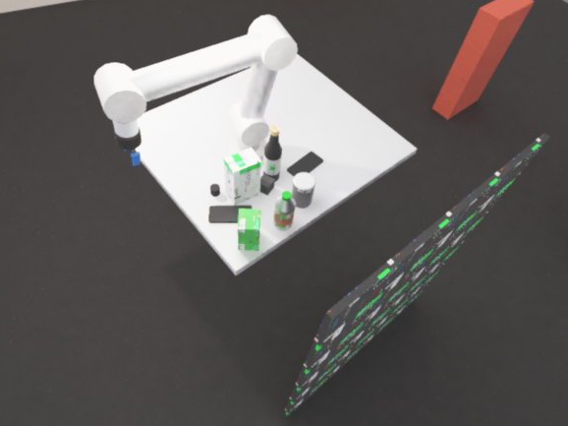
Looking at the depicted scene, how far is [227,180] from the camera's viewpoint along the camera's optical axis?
137.5 cm

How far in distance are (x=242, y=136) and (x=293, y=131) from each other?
0.308 metres

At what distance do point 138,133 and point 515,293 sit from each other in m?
2.106

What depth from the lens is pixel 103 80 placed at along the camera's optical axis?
1097 millimetres

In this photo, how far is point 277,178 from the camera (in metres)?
1.489

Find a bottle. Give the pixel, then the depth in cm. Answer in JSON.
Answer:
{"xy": [284, 212], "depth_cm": 128.9}

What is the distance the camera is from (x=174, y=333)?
2015 millimetres

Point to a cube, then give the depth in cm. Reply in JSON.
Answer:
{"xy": [266, 184], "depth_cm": 142.7}

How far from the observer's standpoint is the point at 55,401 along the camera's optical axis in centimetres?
180.8

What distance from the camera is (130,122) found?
118.9 cm

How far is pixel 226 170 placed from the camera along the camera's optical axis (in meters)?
1.339

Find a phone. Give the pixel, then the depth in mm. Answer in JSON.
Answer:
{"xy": [306, 164], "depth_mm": 1542}

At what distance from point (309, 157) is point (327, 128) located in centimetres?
19.1

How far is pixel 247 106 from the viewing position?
1.366 meters

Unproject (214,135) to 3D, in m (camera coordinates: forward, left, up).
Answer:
(1.602, 0.263, 0.296)

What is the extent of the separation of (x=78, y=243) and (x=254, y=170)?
54.64 inches

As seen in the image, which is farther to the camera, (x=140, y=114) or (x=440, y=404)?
(x=440, y=404)

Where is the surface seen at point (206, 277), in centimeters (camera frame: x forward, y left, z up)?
(219.2, 40.2, -33.8)

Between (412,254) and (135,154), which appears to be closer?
(412,254)

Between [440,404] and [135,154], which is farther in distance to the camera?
[440,404]
